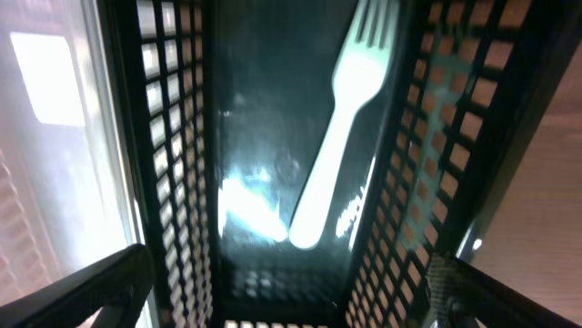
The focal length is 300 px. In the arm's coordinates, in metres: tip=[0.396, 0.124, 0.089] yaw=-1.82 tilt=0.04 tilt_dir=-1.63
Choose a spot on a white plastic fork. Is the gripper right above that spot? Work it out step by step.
White plastic fork: at (368, 44)
Where the gripper would land: (282, 154)
Error right in the picture ~ 0.046 m
Error up in the picture ~ 0.064 m
Picture right, in the arm's axes = (cos(yaw), sin(yaw)) = (cos(-1.82), sin(-1.82)) = (-0.247, -0.969)
Picture up, in the arm's axes = (-sin(yaw), cos(yaw)) = (0.969, -0.247)
Move = error right * picture right + error up * picture up = 0.046 * (-0.247, -0.969) + 0.064 * (0.969, -0.247) = (0.051, -0.060) m
New position = tip + move = (0.396, 0.124) + (0.051, -0.060) = (0.447, 0.064) m
Distance to move = sqrt(0.051**2 + (-0.060)**2) = 0.079 m
Lined up (within 0.02 m)? 0.079 >= 0.02, so no
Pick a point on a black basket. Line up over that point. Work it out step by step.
Black basket: at (466, 97)
Where the gripper would land: (282, 154)
Error right in the picture ~ 0.068 m
Error up in the picture ~ 0.048 m
Picture right, in the arm's axes = (cos(yaw), sin(yaw)) = (cos(-1.82), sin(-1.82)) = (-0.247, -0.969)
Picture up, in the arm's axes = (-sin(yaw), cos(yaw)) = (0.969, -0.247)
Move = error right * picture right + error up * picture up = 0.068 * (-0.247, -0.969) + 0.048 * (0.969, -0.247) = (0.030, -0.078) m
New position = tip + move = (0.396, 0.124) + (0.030, -0.078) = (0.426, 0.046) m
Distance to move = sqrt(0.030**2 + (-0.078)**2) = 0.084 m
Lined up to begin with (within 0.02 m)? 0.084 >= 0.02, so no
